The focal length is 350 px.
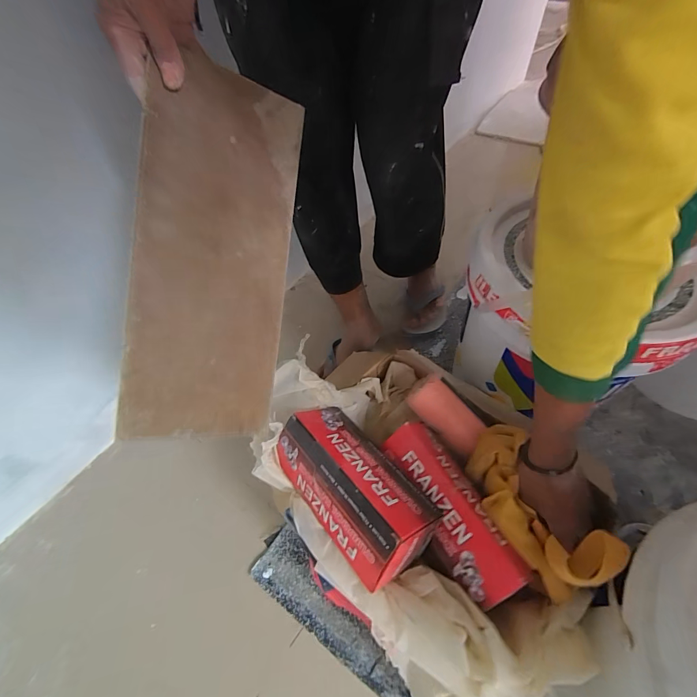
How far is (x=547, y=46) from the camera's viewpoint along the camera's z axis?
207.2 cm

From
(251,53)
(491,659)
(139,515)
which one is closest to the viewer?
(491,659)

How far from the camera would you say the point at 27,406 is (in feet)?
1.765

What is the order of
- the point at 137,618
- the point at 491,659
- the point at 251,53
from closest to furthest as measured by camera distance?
the point at 491,659, the point at 251,53, the point at 137,618

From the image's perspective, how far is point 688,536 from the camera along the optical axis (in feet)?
0.923

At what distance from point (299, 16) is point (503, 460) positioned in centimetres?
55.4

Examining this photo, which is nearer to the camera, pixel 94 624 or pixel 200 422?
pixel 200 422

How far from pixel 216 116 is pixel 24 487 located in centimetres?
72.8

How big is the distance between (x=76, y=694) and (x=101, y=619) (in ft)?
0.284

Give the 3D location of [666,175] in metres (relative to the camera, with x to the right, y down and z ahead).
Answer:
(0.162, -0.088, 0.179)

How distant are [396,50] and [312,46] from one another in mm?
99

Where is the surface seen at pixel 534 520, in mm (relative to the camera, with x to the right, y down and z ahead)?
(208, 193, 394)

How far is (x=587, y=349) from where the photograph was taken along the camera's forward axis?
27.2 centimetres

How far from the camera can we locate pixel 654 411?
69.1 cm

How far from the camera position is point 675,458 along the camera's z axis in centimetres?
63.2

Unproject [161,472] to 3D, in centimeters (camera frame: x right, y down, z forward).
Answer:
(-37.0, 24.6, 69.6)

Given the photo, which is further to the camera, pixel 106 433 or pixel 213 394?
pixel 106 433

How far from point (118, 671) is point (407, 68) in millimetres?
901

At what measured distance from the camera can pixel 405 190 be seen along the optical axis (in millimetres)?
506

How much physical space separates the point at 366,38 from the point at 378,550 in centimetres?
53.8

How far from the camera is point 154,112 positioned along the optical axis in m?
0.315

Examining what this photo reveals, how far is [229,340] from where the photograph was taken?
0.367 metres

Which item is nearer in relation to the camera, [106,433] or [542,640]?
[542,640]
